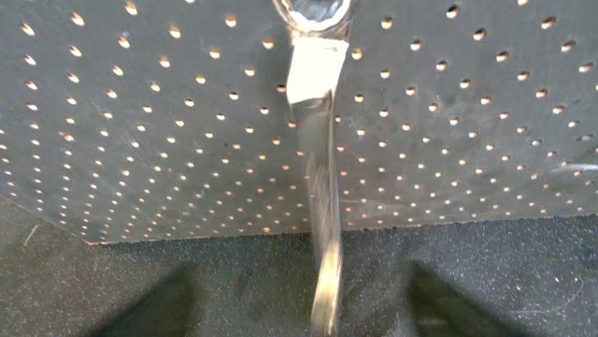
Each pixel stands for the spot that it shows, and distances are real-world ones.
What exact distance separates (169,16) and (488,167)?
20.6 centimetres

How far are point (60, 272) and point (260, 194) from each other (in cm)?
26.1

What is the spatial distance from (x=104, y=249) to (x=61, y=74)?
24.1cm

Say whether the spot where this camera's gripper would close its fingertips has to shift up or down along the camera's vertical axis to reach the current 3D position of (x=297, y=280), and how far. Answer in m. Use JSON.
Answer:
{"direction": "down", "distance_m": 0.063}

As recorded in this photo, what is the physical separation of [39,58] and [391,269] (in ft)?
0.901

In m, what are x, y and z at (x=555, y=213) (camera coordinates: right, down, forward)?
(0.215, 0.036, 0.245)

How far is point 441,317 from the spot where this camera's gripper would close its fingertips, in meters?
0.043

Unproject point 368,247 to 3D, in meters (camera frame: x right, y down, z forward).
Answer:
(0.068, 0.070, 0.272)

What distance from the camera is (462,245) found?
0.256m

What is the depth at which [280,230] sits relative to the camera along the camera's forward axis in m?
0.291

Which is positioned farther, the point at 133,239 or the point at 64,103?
the point at 133,239

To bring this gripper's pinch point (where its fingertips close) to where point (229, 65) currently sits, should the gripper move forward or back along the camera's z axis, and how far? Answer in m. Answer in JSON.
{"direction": "forward", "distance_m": 0.050}

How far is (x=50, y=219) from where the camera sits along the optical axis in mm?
290

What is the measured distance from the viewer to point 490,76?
145 millimetres

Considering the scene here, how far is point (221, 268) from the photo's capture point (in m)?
0.291

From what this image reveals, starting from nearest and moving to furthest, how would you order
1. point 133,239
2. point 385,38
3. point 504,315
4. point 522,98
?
point 385,38
point 522,98
point 504,315
point 133,239

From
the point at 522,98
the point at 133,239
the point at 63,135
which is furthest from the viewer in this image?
the point at 133,239

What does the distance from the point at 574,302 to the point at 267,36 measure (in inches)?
11.04

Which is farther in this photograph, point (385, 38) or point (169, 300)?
point (385, 38)

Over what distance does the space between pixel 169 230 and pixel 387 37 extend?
0.262 metres

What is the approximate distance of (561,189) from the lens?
218mm

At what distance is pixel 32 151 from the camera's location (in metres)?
0.205

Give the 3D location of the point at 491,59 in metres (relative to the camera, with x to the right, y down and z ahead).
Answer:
(0.092, -0.050, 0.138)

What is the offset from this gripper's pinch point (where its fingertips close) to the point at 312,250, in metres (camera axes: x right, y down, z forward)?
(0.018, 0.040, 0.186)

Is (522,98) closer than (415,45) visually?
No

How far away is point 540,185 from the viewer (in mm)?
216

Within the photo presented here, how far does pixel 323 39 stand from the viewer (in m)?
0.130
